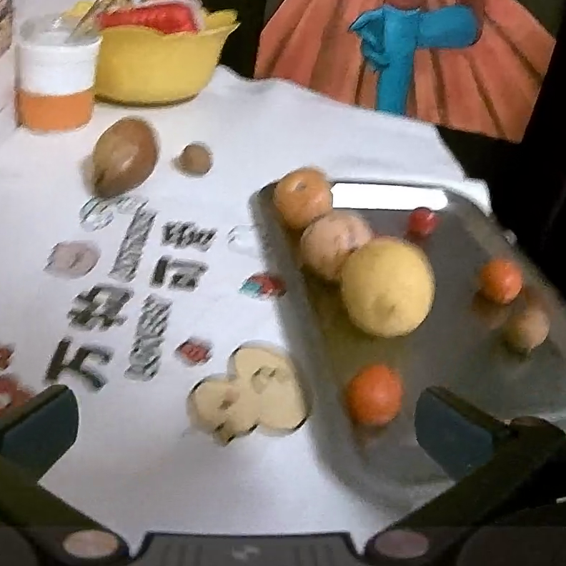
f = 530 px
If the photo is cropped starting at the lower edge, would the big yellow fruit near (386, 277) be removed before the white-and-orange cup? yes
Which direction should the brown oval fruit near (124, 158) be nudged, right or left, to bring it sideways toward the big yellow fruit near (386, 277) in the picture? right
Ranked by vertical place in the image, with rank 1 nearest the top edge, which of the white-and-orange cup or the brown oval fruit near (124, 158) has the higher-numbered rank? the brown oval fruit
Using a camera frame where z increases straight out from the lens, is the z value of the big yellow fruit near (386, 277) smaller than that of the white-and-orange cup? yes
